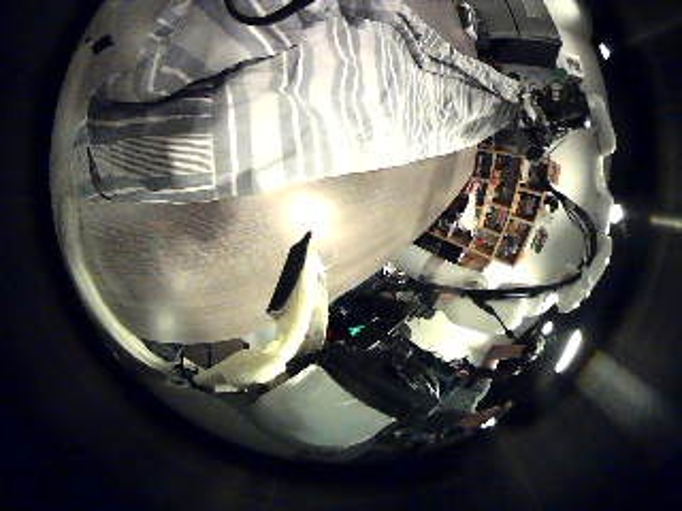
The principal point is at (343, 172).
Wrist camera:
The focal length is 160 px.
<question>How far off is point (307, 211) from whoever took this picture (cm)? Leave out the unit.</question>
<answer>17.7</answer>
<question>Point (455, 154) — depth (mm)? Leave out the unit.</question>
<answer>440</answer>
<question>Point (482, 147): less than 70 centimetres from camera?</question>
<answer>nope</answer>
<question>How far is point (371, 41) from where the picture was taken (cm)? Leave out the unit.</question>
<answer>14.4</answer>
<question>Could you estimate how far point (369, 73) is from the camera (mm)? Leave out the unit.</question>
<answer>152</answer>
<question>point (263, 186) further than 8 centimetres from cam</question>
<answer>yep</answer>
